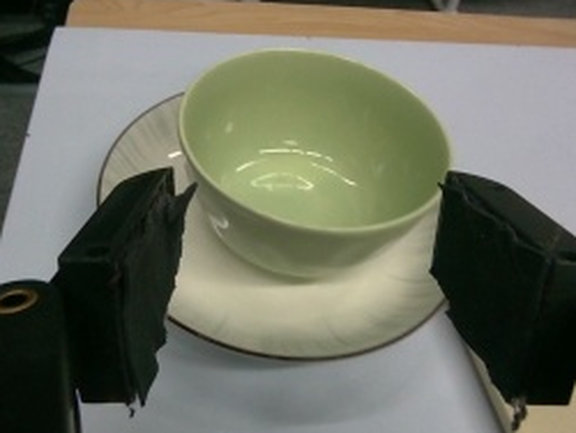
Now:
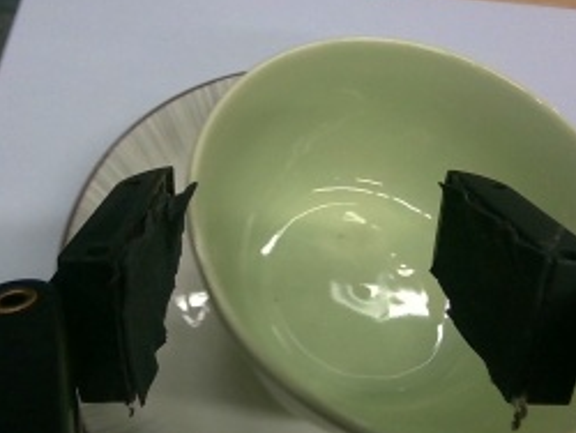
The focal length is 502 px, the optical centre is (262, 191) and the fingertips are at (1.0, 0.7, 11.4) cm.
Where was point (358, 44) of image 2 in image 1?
[279, 53]
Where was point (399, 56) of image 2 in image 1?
[308, 60]
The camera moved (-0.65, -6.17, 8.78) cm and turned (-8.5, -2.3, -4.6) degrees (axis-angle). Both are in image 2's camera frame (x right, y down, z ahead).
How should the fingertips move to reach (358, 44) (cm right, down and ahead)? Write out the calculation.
Same point in image 1: (279, 53)
Lens distortion: small
With the camera's turn undone = (279, 53) rotated by (8.5, 2.3, 4.6) degrees = (315, -29)
Disparity in y = -29 − 44 = -73 px
Pixels from centre = -29 − 191 = -220 px
Depth = (focal length × move down − pixels from centre × move ahead) ÷ disparity = (502 × (-6.17) − (-220) × 8.78) ÷ (-73) = (-3097.34 − (-1931.6)) ÷ (-73) = -1165.74 ÷ (-73) = 16.0 cm
Right of the camera = (x − centre x) × depth ÷ focal length = (358 − 262) × 16.0 ÷ 502 = 3.1 cm
Down from the camera = (y − centre y) × depth ÷ focal length = (44 − 191) × 16.0 ÷ 502 = -4.7 cm
From the fingertips = (right, down, depth) − fingertips = (3.1, -4.7, 16.0) − (1.0, 0.7, 11.4) = (2.1, -5.4, 4.6) cm
Between the fingers? no
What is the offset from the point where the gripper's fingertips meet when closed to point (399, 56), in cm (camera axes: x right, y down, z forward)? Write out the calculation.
Same point in image 1: (308, 60)
Lens distortion: small
With the camera's turn undone = (308, 60) rotated by (8.5, 2.3, 4.6) degrees = (345, -19)
Disparity in y = -19 − 56 = -75 px
Pixels from centre = -19 − 191 = -210 px
Depth = (focal length × move down − pixels from centre × move ahead) ÷ disparity = (502 × (-6.17) − (-210) × 8.78) ÷ (-75) = (-3097.34 − (-1843.8)) ÷ (-75) = -1253.54 ÷ (-75) = 16.7 cm
Right of the camera = (x − centre x) × depth ÷ focal length = (399 − 262) × 16.7 ÷ 502 = 4.6 cm
Down from the camera = (y − centre y) × depth ÷ focal length = (56 − 191) × 16.7 ÷ 502 = -4.5 cm
From the fingertips = (right, down, depth) − fingertips = (4.6, -4.5, 16.7) − (1.0, 0.7, 11.4) = (3.6, -5.2, 5.3) cm
Between the fingers? no
